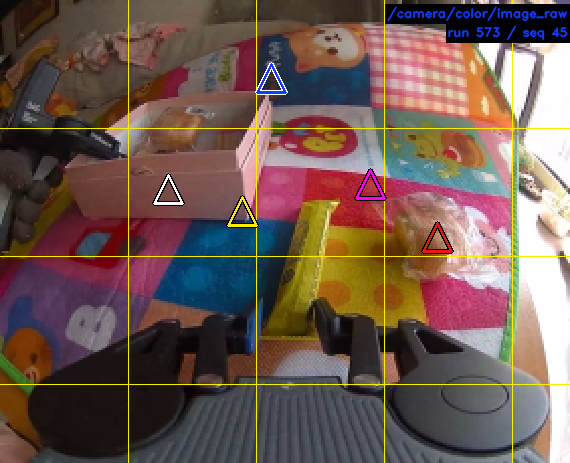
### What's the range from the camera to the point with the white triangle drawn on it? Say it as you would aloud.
Twenty-one centimetres

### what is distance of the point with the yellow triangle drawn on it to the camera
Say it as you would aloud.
Twenty-three centimetres

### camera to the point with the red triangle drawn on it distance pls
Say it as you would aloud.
Seventeen centimetres

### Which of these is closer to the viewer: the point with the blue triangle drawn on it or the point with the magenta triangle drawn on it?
The point with the magenta triangle drawn on it

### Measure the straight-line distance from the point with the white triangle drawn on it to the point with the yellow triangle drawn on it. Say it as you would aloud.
Seven centimetres

